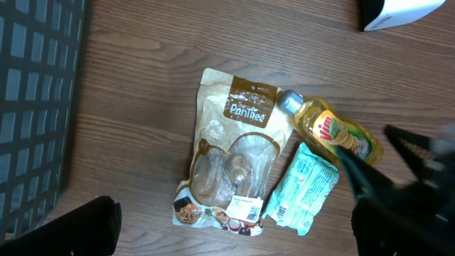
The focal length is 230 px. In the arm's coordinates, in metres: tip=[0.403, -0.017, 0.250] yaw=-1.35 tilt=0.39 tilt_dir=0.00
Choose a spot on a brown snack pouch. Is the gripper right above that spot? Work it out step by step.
Brown snack pouch: at (244, 127)
Spot straight below the gripper: (212, 139)
Gap right in the image ≈ 0.046 m
Gap up in the image ≈ 0.016 m
Image right, in the arm's axes = (cos(yaw), sin(yaw)) = (cos(-1.35), sin(-1.35)) = (0.219, -0.976)
Image up, in the arm's axes = (-sin(yaw), cos(yaw)) = (0.976, 0.219)
Move = gap right × image right + gap up × image up = 0.046 × (0.219, -0.976) + 0.016 × (0.976, 0.219) = (0.026, -0.041) m
Goal = tip + move = (0.403, -0.017) + (0.026, -0.041) = (0.429, -0.058) m
Length of the move = √(0.026² + (-0.041)²) = 0.049 m
Lined up (within 0.02 m)? 0.049 ≥ 0.02, so no
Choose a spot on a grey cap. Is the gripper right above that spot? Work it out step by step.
Grey cap: at (289, 99)
Spot straight below the gripper: (212, 139)
Gap right in the image ≈ 0.104 m
Gap up in the image ≈ 0.058 m
Image right, in the arm's axes = (cos(yaw), sin(yaw)) = (cos(-1.35), sin(-1.35)) = (0.219, -0.976)
Image up, in the arm's axes = (-sin(yaw), cos(yaw)) = (0.976, 0.219)
Move = gap right × image right + gap up × image up = 0.104 × (0.219, -0.976) + 0.058 × (0.976, 0.219) = (0.079, -0.089) m
Goal = tip + move = (0.403, -0.017) + (0.079, -0.089) = (0.482, -0.106) m
Length of the move = √(0.079² + (-0.089)²) = 0.119 m
Lined up (within 0.02 m)? 0.119 ≥ 0.02, so no
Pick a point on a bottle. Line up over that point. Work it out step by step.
Bottle: at (329, 131)
Spot straight below the gripper: (212, 139)
Gap right in the image ≈ 0.158 m
Gap up in the image ≈ 0.015 m
Image right, in the arm's axes = (cos(yaw), sin(yaw)) = (cos(-1.35), sin(-1.35)) = (0.219, -0.976)
Image up, in the arm's axes = (-sin(yaw), cos(yaw)) = (0.976, 0.219)
Move = gap right × image right + gap up × image up = 0.158 × (0.219, -0.976) + 0.015 × (0.976, 0.219) = (0.049, -0.151) m
Goal = tip + move = (0.403, -0.017) + (0.049, -0.151) = (0.452, -0.168) m
Length of the move = √(0.049² + (-0.151)²) = 0.159 m
Lined up to begin with (within 0.02 m)? 0.159 ≥ 0.02, so no
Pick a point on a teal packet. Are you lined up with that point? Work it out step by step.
Teal packet: at (308, 181)
Spot straight below the gripper: (212, 139)
Gap right in the image ≈ 0.141 m
Gap up in the image ≈ -0.061 m
Image right, in the arm's axes = (cos(yaw), sin(yaw)) = (cos(-1.35), sin(-1.35)) = (0.219, -0.976)
Image up, in the arm's axes = (-sin(yaw), cos(yaw)) = (0.976, 0.219)
Move = gap right × image right + gap up × image up = 0.141 × (0.219, -0.976) + (-0.061) × (0.976, 0.219) = (-0.029, -0.151) m
Goal = tip + move = (0.403, -0.017) + (-0.029, -0.151) = (0.374, -0.168) m
Length of the move = √((-0.029)² + (-0.151)²) = 0.154 m
Lined up (within 0.02 m)? 0.154 ≥ 0.02, so no
